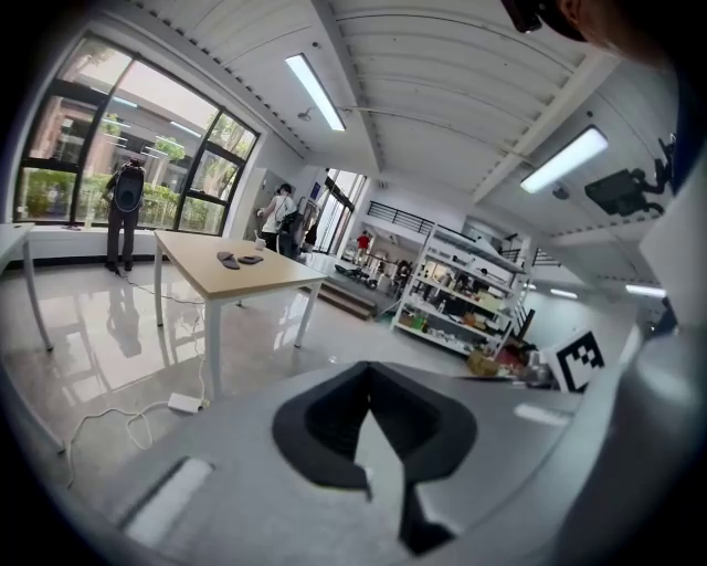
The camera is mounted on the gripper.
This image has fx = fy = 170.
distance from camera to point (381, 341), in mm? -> It's roughly 2130 mm from the lens.
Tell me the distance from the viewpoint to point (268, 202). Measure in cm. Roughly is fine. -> The depth is 256 cm.
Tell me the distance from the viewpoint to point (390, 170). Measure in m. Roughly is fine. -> Around 2.80 m.
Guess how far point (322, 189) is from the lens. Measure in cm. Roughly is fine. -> 426 cm.
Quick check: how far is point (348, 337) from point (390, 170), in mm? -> Somewhere around 2997 mm.
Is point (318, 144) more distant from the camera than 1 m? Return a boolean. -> True
